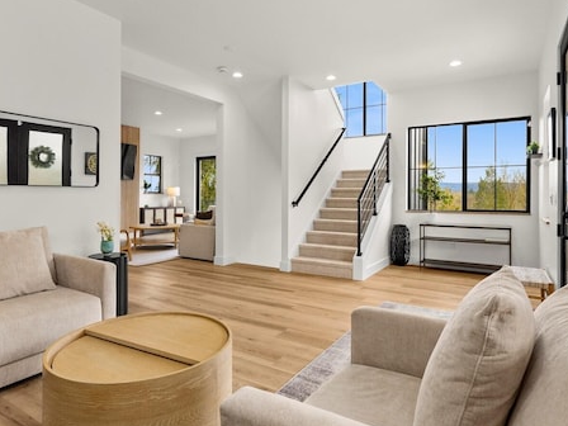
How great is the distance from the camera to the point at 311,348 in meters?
2.86

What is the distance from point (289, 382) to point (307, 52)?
145 inches

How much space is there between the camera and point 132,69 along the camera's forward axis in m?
4.35

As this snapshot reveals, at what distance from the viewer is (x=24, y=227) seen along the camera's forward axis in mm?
3060

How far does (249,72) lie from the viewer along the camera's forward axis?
528 centimetres

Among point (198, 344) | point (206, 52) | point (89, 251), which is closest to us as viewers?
point (198, 344)

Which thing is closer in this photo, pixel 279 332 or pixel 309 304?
pixel 279 332

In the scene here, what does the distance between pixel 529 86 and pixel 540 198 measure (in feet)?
5.56

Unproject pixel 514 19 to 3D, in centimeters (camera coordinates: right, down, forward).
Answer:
(222, -187, 368)

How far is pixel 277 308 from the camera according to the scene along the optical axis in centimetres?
381

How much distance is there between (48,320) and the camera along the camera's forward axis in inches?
91.8

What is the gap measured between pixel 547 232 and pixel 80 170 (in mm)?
4694

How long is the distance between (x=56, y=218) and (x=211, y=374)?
2.36m

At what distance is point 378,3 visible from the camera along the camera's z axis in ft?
10.9

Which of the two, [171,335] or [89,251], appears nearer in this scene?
[171,335]

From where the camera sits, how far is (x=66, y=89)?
329 centimetres

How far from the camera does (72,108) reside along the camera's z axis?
3354mm

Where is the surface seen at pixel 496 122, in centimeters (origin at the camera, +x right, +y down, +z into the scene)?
(306, -131, 556)

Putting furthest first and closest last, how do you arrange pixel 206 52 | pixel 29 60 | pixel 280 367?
pixel 206 52, pixel 29 60, pixel 280 367

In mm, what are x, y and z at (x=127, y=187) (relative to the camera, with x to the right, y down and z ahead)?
(-3651, -617, 8994)

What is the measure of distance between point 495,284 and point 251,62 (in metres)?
4.48

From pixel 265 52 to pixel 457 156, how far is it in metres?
3.33

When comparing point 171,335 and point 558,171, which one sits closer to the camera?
point 171,335
